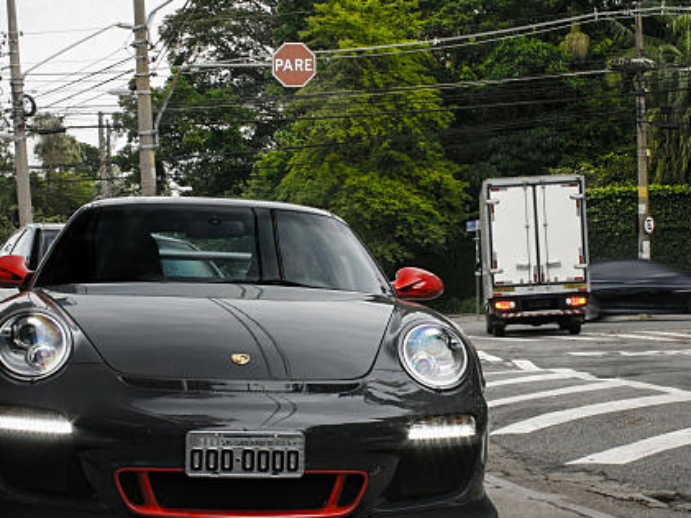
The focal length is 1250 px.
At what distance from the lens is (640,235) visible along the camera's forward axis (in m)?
36.2

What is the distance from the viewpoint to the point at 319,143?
44.7 m

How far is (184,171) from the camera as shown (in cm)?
5668

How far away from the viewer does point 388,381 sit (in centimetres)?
445

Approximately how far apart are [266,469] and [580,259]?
20664 millimetres

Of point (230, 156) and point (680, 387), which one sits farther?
point (230, 156)

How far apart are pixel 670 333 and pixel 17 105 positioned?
20.8m

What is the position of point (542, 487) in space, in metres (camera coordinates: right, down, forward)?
(1.08, 1.25, 6.81)

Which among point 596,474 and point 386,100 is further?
point 386,100

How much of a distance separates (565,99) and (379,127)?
24.2 ft

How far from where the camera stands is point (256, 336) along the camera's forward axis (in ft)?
14.9

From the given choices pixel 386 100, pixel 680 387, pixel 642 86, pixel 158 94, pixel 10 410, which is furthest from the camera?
pixel 158 94

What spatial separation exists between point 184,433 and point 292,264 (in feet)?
5.43

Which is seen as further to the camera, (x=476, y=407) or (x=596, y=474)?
(x=596, y=474)

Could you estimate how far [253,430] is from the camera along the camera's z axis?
410 centimetres

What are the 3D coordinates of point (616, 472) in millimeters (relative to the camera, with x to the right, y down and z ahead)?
(1591, 1258, 7322)

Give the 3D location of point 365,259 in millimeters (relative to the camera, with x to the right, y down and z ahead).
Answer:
(92, 4, 5868)

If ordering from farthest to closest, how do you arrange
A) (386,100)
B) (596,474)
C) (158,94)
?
(158,94)
(386,100)
(596,474)

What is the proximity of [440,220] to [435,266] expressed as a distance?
2502mm

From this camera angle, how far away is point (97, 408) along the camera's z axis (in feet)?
13.6

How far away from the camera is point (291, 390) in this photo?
14.0 ft

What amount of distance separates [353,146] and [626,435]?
36121 millimetres

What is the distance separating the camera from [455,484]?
447 centimetres
